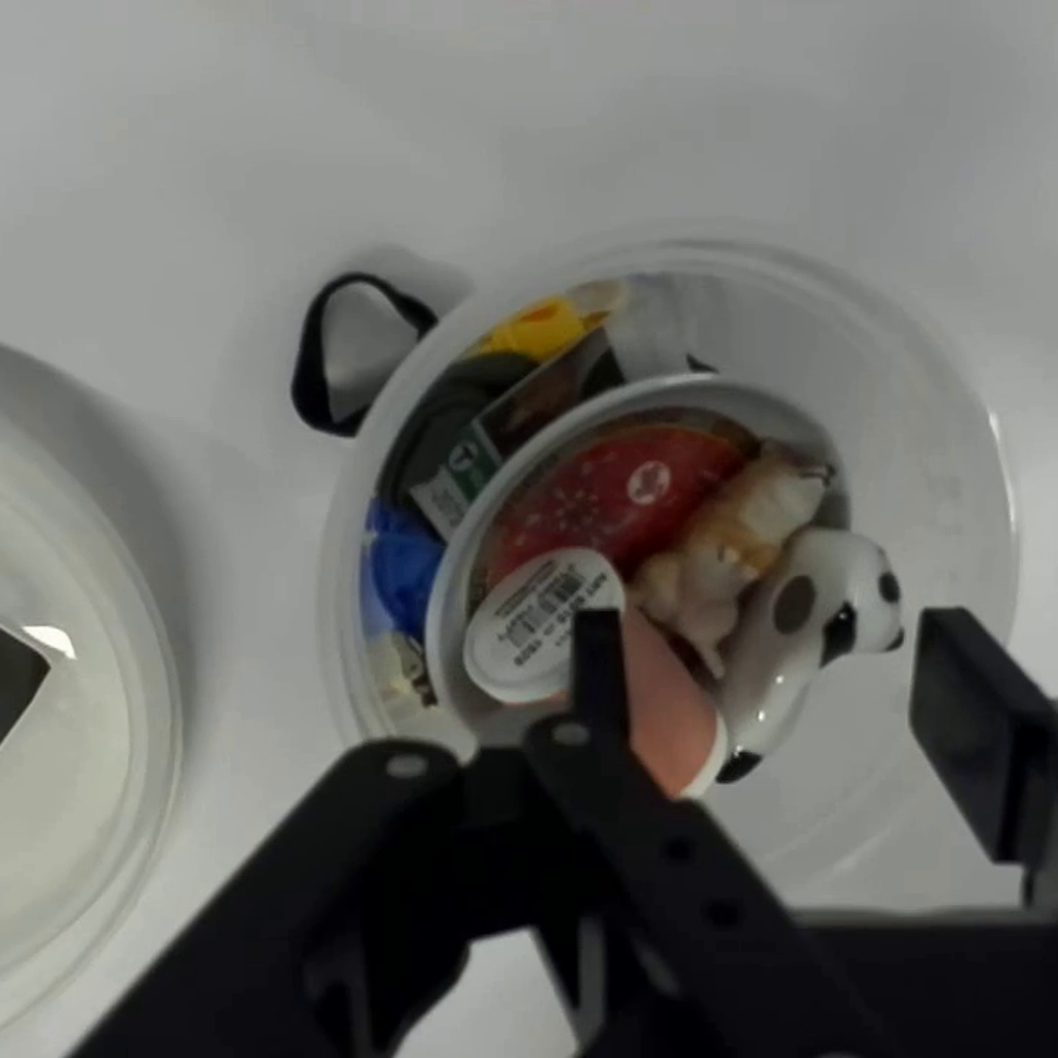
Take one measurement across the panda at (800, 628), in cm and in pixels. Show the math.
Actual size ≈ 3.9 cm
Opposite edges: (717, 701), (887, 554)
Size in pixels = √((887 - 717)² + (701 - 554)²) = 225 px
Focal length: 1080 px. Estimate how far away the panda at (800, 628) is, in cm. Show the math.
Depth = focal length × actual size / size in pixels = 1080 × 3.9 / 225 = 18.7 cm
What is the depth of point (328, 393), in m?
0.217
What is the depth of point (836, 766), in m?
0.271
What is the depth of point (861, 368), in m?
0.249
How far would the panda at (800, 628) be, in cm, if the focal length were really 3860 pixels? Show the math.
Depth = focal length × actual size / size in pixels = 3860 × 3.9 / 225 = 66.9 cm
